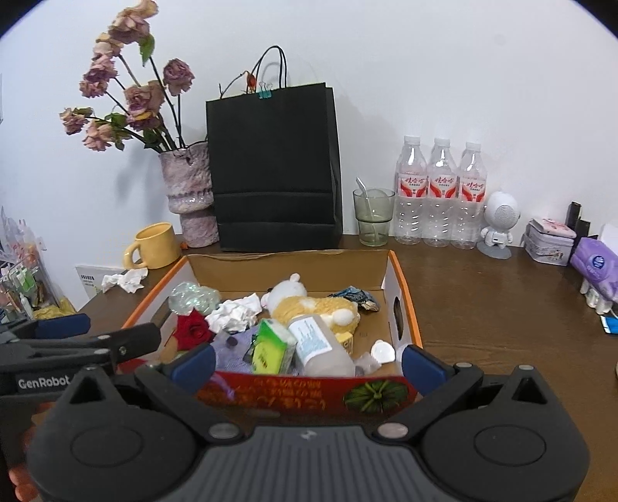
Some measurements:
Tell me how far into the scene point (524, 285) sits, measured from the camera. Report lengths in mm. Leave out the unit. Answer: 422
Tell me how far into the scene point (371, 236) sits, measured from the camera. Report lengths in mm. Leave out the unit. Answer: 580
Tell me how far into the scene point (201, 312) sits, measured from the camera. Report lengths in mm. Leave out the unit. Answer: 371
